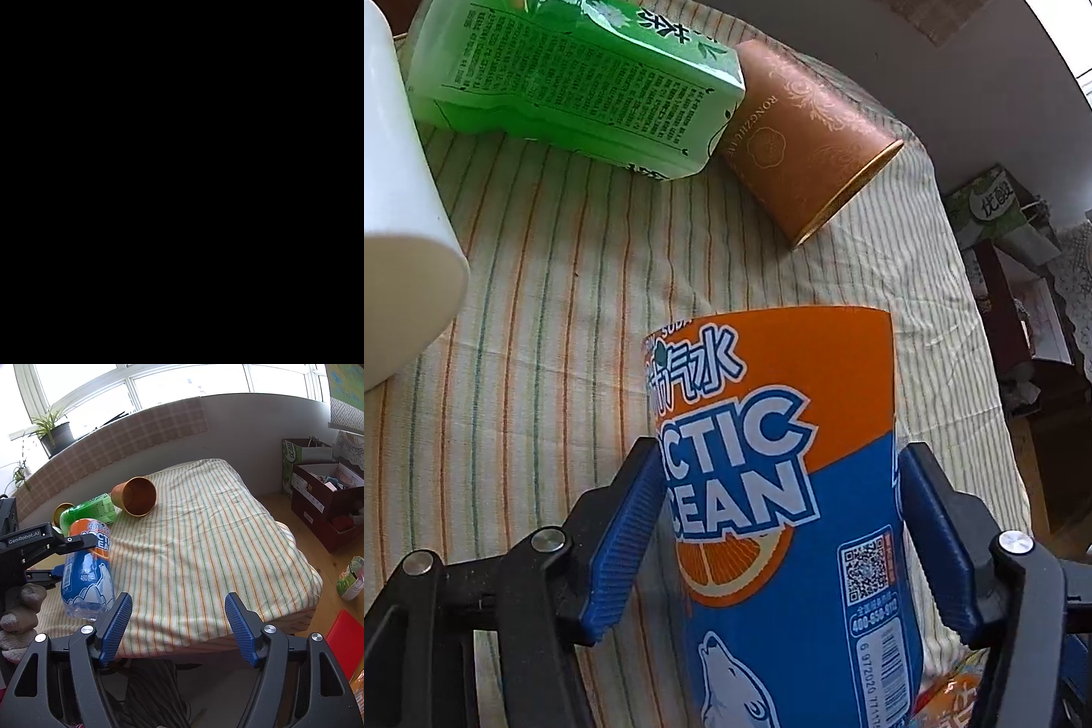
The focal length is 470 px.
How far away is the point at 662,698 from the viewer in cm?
11.7

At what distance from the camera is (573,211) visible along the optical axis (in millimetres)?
156

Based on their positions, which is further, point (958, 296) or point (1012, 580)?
point (958, 296)

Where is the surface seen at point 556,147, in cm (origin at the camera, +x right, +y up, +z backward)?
(-6.9, 8.2, -16.0)

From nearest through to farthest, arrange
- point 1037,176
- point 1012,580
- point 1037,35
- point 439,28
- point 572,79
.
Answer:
point 1012,580, point 439,28, point 572,79, point 1037,35, point 1037,176

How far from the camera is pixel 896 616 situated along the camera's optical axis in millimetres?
89

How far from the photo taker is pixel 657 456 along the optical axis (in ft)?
0.374

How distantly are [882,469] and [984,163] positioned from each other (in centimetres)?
69.6

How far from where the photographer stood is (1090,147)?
542 mm

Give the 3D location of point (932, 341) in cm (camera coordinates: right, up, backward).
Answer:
(12.1, 1.2, -26.0)

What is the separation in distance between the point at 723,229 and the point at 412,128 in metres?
0.138

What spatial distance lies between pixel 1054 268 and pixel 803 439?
106.4cm

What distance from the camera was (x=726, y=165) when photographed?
0.695 feet

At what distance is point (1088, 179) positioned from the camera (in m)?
0.627

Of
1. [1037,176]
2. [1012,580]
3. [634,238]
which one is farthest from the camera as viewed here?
[1037,176]

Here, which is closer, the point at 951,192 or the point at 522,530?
the point at 522,530

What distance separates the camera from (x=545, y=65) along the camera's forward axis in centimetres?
11.2

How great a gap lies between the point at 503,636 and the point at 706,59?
0.172m

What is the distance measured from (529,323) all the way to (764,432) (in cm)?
8.6

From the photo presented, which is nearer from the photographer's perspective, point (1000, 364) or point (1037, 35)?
point (1037, 35)

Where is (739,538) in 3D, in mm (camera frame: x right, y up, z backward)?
(2, -35, -90)

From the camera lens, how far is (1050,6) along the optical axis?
0.885 meters

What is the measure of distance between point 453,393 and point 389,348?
0.028 m
